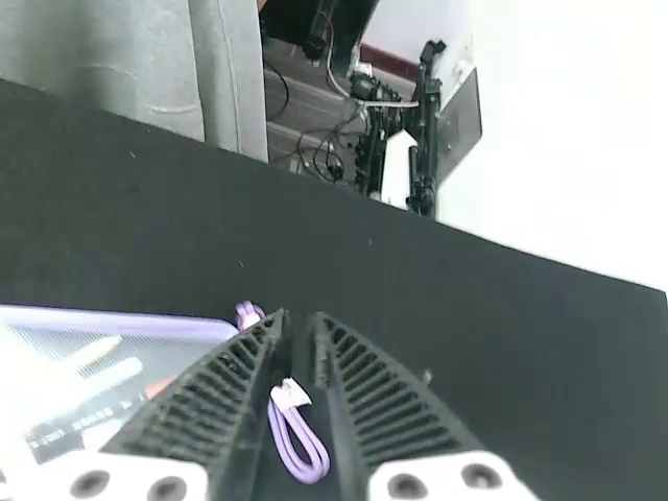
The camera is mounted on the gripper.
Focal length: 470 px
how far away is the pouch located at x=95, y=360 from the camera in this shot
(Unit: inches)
13.6
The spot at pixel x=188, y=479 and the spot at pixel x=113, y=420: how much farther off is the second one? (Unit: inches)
10.0
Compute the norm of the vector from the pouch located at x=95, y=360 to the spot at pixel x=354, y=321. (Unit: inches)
7.9
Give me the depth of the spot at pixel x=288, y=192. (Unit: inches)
18.0
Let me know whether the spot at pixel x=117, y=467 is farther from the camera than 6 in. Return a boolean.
False
